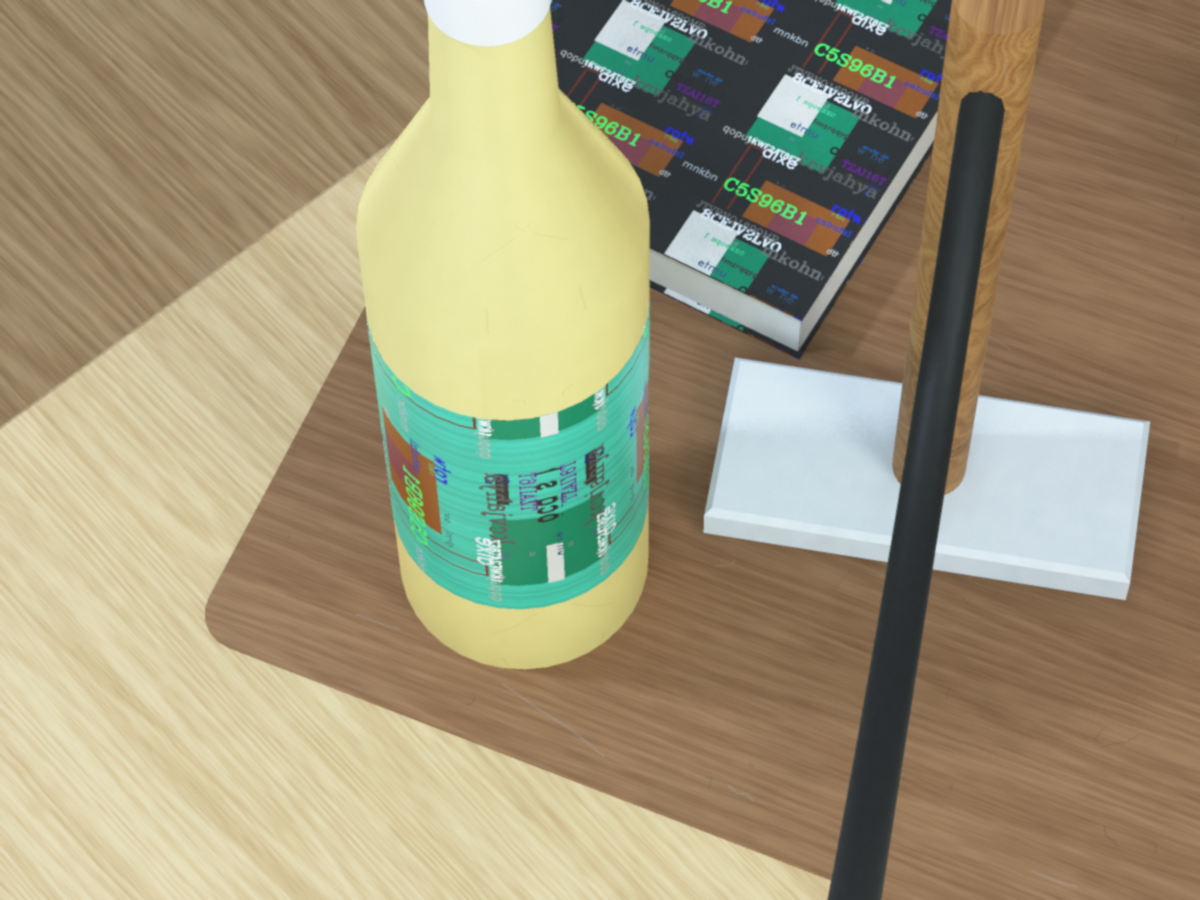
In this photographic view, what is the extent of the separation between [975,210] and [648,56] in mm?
257

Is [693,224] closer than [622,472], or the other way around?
[622,472]

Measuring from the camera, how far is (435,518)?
37.92 inches

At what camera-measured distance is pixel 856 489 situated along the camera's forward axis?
104.3 centimetres

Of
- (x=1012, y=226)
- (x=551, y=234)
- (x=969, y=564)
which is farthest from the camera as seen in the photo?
(x=1012, y=226)

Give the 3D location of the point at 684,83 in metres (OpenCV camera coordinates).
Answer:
(0.027, -0.118, 1.107)

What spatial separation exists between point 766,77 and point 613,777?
24.2 cm

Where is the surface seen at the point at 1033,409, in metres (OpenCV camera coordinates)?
(0.134, -0.012, 1.057)

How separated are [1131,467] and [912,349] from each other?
0.104m

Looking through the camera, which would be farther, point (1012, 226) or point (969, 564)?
point (1012, 226)

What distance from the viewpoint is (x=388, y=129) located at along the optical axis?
6.591 ft

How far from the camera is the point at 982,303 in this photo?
94.9 centimetres

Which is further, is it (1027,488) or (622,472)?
(1027,488)

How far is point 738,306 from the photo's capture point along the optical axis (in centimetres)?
108.1

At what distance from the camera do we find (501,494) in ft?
3.072

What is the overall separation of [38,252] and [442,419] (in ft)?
3.617

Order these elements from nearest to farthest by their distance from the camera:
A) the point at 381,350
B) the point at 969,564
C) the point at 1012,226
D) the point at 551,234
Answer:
the point at 551,234 < the point at 381,350 < the point at 969,564 < the point at 1012,226

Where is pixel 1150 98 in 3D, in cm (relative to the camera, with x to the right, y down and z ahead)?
(18.2, -11.6, 113.2)

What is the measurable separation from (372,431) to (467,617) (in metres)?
0.090

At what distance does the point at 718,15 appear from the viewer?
1.120 meters

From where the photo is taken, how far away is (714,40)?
111.6 centimetres

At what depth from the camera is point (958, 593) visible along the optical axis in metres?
1.042

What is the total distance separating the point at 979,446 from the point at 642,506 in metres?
0.118
